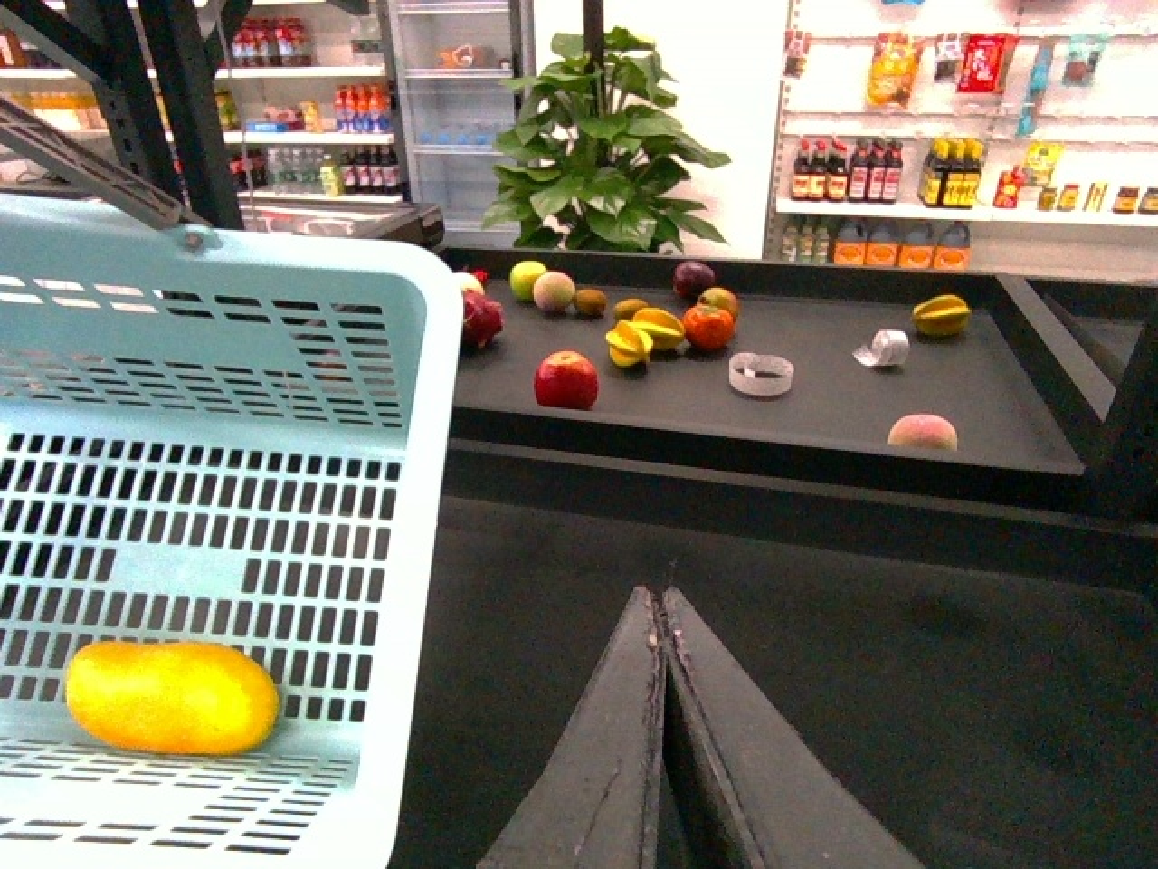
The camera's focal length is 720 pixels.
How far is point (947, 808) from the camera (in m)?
0.520
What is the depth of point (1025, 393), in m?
1.077
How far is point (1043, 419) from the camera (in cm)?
100.7
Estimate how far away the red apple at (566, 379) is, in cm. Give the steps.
Physical size ~ 8.9 cm
Edge pixels: (534, 379), (597, 379)
Size in the image = 597 - 534 = 63 px
Distance = focal length * physical size / size in the image = 720 * 8.9 / 63 = 101.7 cm
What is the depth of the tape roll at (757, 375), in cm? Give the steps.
Physical size ~ 9.3 cm
Edge pixels: (730, 375), (793, 375)
Size in the image = 793 - 730 = 63 px
Distance = focal length * physical size / size in the image = 720 * 9.3 / 63 = 106.3 cm
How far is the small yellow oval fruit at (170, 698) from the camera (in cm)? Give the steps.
Physical size ~ 6.1 cm
Edge pixels: (170, 752), (172, 643)
Size in the image = sqrt((172 - 170)**2 + (752 - 643)**2) = 109 px
Distance = focal length * physical size / size in the image = 720 * 6.1 / 109 = 40.3 cm
